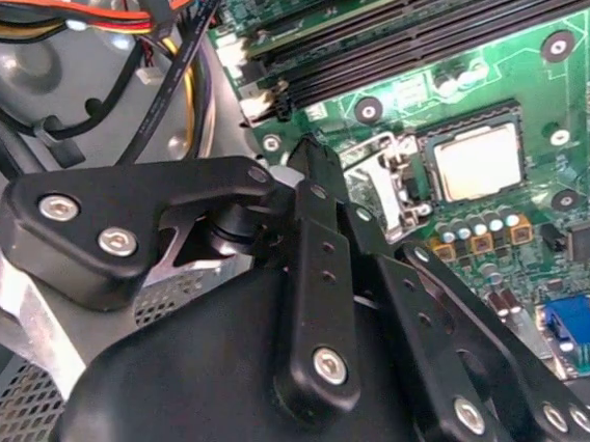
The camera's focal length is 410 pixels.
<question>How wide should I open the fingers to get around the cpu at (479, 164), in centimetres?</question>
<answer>3.5 centimetres</answer>
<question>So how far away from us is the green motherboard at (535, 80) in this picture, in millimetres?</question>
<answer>About 166 millimetres from the camera.</answer>
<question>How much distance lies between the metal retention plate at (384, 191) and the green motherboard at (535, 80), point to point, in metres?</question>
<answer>About 0.076 metres apart.</answer>
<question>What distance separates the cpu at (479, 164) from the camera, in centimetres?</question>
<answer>Roughly 17.9 centimetres.</answer>
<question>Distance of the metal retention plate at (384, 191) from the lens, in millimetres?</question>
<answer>Close to 191 millimetres.</answer>
